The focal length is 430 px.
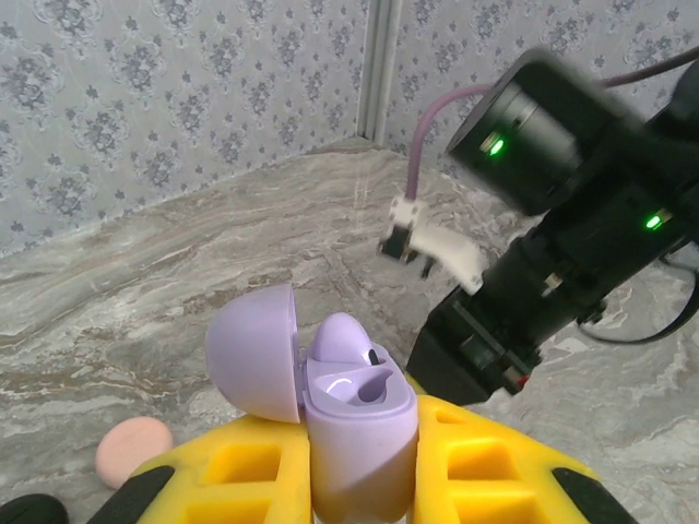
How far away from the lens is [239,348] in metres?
0.07

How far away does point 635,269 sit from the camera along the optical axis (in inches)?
8.20

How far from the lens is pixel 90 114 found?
1.578 feet

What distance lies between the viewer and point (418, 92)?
785mm

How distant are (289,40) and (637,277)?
0.59m

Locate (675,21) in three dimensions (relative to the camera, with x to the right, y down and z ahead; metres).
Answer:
(0.399, -0.293, 0.517)

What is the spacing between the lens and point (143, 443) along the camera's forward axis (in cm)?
29.8

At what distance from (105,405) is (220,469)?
0.33m

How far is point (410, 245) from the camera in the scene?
0.26 metres

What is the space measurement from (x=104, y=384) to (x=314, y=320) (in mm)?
192

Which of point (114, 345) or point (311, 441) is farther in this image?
point (114, 345)

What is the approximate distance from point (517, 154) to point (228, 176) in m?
0.55

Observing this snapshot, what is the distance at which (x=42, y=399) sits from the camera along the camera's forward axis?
33.7 cm

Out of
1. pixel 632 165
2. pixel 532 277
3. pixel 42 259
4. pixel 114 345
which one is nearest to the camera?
pixel 632 165

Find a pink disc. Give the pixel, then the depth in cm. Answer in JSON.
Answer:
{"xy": [131, 450], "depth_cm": 29.4}

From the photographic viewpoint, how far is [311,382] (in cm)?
7.6

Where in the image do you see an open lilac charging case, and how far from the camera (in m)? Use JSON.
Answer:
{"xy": [358, 420], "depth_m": 0.067}

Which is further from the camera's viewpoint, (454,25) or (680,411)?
(454,25)

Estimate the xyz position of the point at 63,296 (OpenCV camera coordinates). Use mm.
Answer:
(-283, 34, 424)
